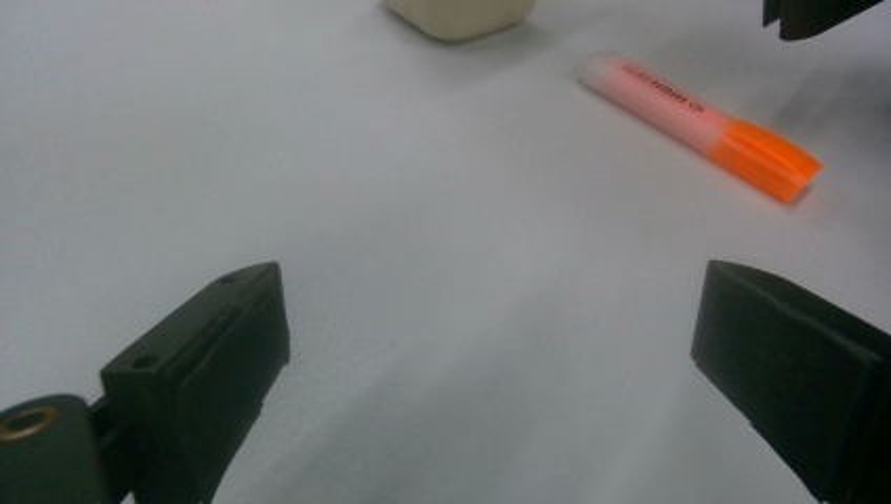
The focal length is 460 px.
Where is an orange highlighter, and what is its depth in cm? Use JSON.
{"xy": [747, 150], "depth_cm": 20.0}
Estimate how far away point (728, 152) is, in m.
0.20
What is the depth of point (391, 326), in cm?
14.8
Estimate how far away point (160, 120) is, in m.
0.20
